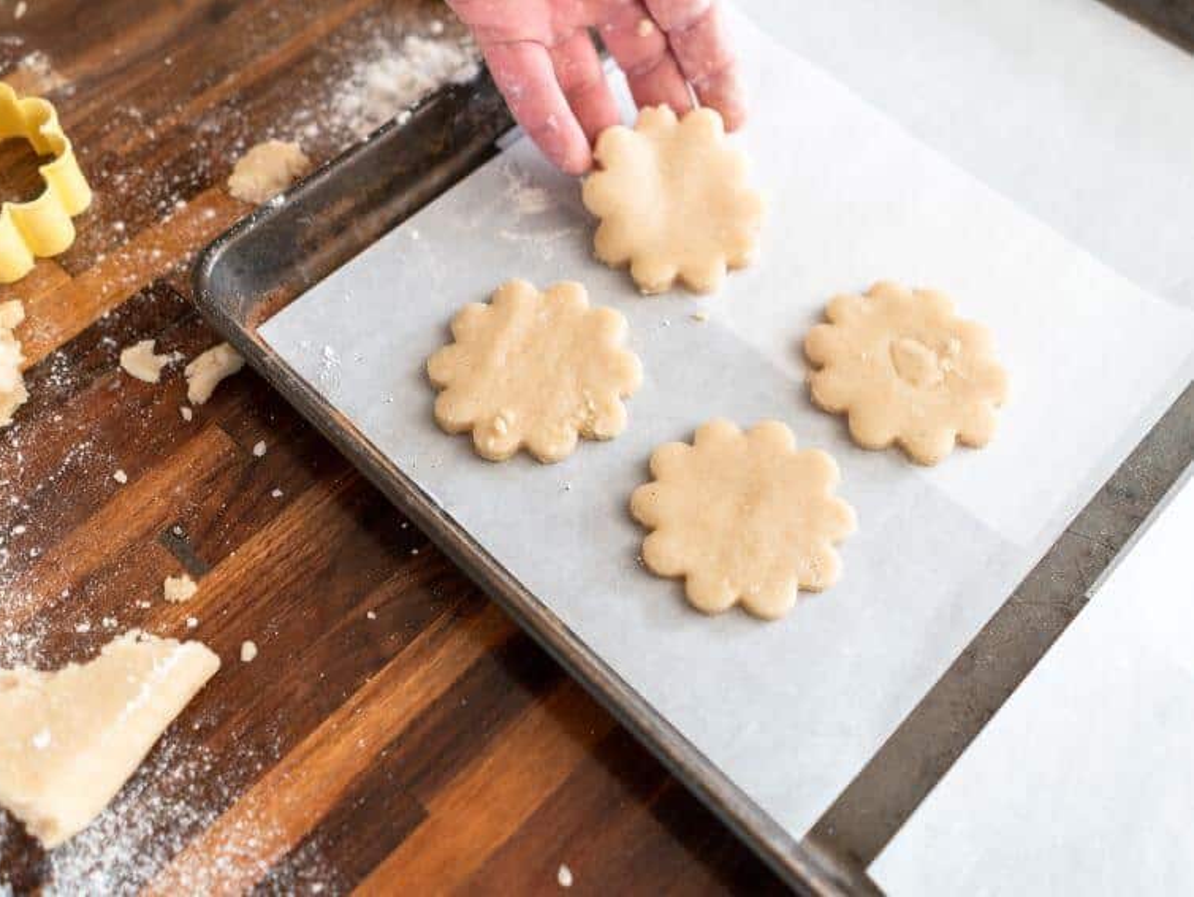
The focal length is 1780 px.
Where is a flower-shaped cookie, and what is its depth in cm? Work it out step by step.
Position in the image: (743, 517)
Edge pixels: (634, 492), (846, 536)
Span in pixels = √((846 - 634)² + (536 - 492)²) = 217 px
Actual span ≈ 7.4 cm
Distance from the camera = focal length · actual span / span in pixels = 1780 · 7.4 / 217 = 60.7 cm
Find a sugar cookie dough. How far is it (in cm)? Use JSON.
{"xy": [81, 729], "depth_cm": 57.3}
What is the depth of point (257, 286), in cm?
66.5
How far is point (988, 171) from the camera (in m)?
0.693
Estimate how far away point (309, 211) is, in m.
0.670
